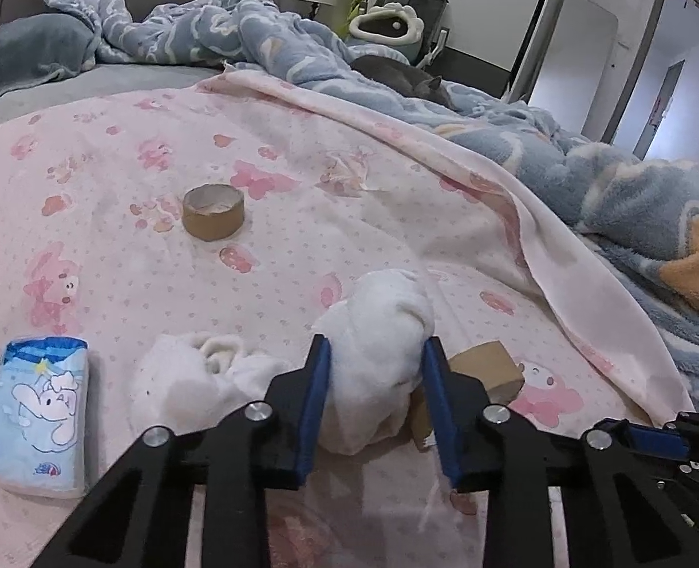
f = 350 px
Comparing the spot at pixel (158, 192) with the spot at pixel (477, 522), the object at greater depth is the spot at pixel (158, 192).
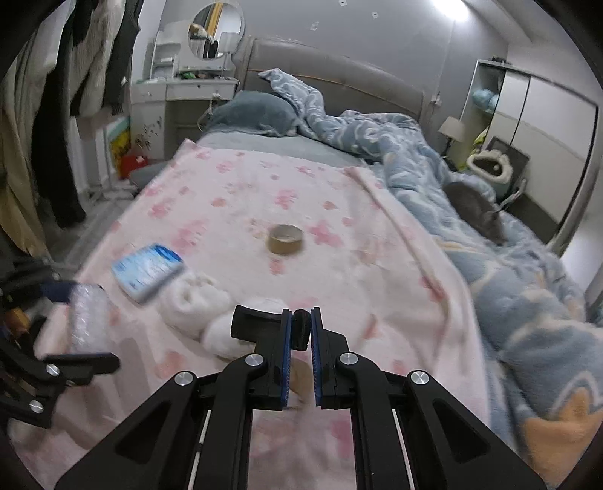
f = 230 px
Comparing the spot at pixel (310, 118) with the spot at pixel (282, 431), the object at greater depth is the spot at pixel (310, 118).
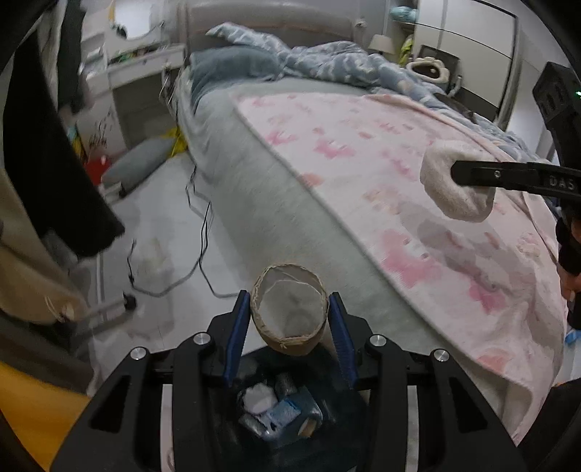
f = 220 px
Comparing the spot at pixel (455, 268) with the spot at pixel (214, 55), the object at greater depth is the spot at pixel (214, 55).
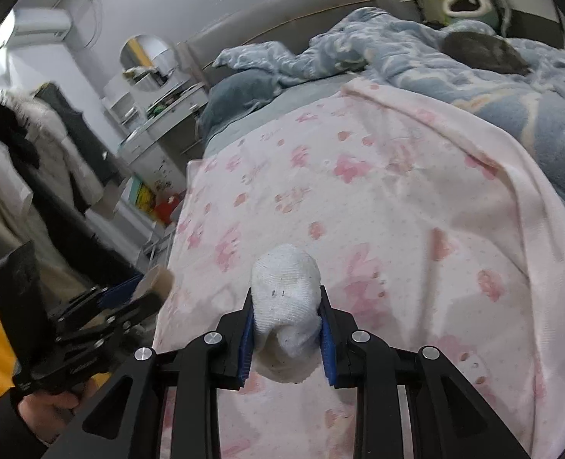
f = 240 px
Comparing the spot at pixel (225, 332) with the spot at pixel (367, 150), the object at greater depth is the spot at pixel (367, 150).
